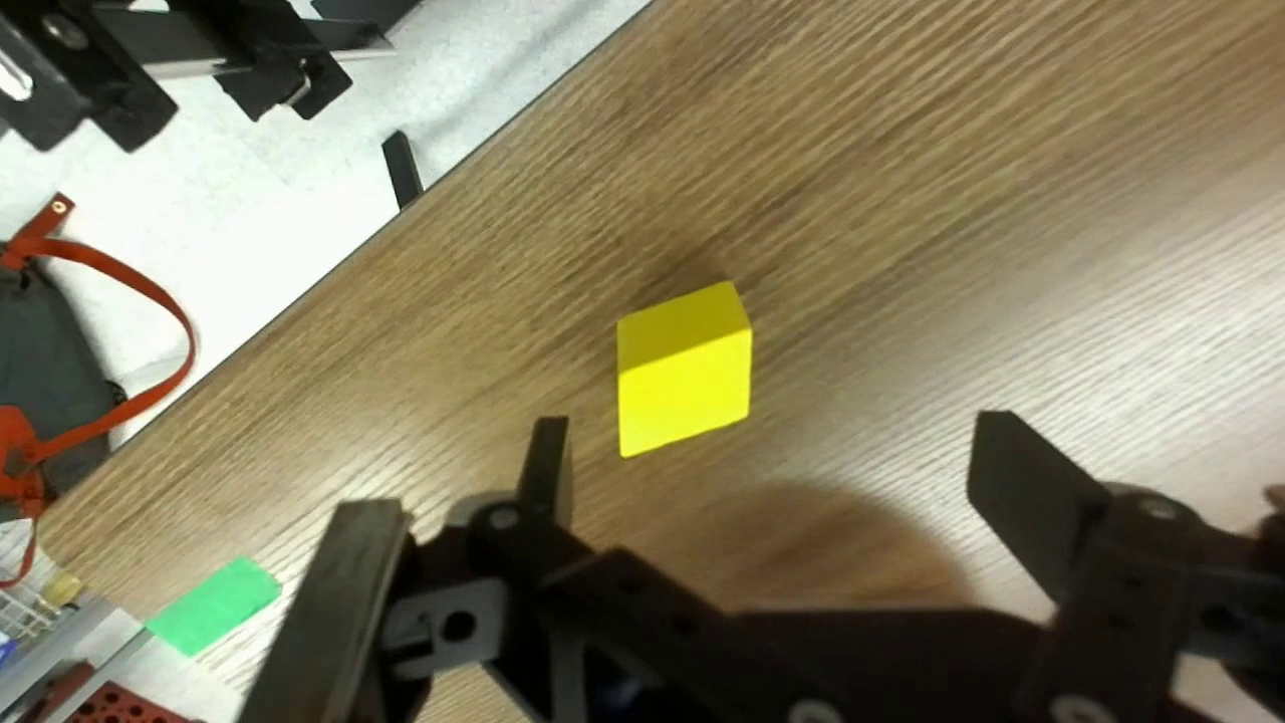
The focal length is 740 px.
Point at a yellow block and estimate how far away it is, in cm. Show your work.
Position in the image: (685, 339)
Endpoints: (619, 387), (750, 345)
Size in pixels = √((750 − 619)² + (387 − 345)²) = 138 px
Real size ≈ 4.0 cm
Depth = focal length × real size ÷ size in pixels = 740 × 4.0 ÷ 138 = 21.4 cm
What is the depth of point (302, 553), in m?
0.278
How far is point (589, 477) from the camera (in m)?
0.265
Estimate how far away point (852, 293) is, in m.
0.235
